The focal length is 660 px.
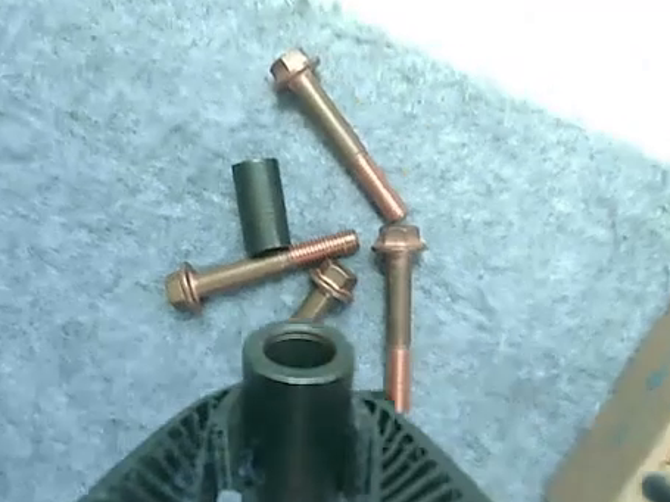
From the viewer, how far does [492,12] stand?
0.844 ft

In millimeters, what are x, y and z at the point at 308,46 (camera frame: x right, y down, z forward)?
(-10, -79, 261)

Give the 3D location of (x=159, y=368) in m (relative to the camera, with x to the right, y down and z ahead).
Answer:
(-0.071, 0.048, 0.266)

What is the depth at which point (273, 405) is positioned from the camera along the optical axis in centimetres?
10.8

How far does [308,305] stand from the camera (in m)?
0.25

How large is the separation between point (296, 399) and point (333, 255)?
0.15 metres

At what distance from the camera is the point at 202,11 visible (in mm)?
262

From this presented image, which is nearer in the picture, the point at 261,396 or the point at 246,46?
the point at 261,396

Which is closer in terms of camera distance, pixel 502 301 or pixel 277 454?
pixel 277 454

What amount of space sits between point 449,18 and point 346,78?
4.5 centimetres

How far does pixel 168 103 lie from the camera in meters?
0.26

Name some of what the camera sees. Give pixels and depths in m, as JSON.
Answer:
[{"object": "carpet", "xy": [18, 150], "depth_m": 0.266}]

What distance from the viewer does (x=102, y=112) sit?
265 millimetres

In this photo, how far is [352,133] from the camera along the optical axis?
25.2cm

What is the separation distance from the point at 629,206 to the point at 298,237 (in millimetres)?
127

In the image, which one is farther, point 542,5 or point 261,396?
point 542,5

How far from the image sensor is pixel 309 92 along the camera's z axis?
0.818ft

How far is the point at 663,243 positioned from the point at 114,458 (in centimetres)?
23.3
